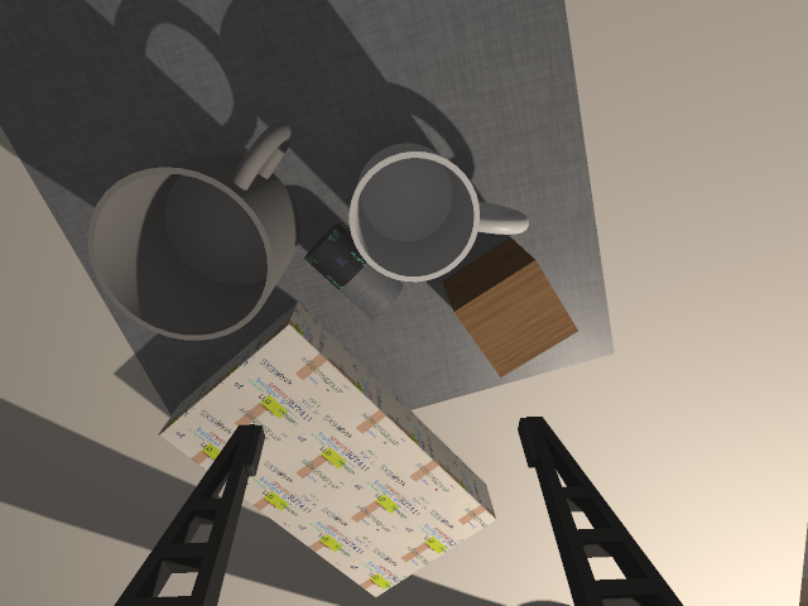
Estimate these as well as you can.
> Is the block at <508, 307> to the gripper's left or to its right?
right
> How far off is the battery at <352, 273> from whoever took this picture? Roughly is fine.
~30 cm
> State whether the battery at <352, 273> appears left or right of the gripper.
left
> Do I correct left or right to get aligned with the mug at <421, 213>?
right
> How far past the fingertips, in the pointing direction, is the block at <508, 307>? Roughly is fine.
~14 cm
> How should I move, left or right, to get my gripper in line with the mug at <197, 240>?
left
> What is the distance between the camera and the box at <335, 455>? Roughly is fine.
~34 cm
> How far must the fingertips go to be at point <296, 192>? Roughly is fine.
~21 cm
